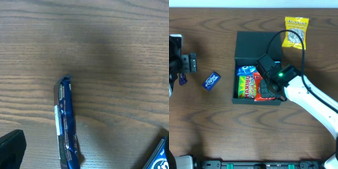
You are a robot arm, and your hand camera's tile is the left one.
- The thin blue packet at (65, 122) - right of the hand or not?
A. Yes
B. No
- B
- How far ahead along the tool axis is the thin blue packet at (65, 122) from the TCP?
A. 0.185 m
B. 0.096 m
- B
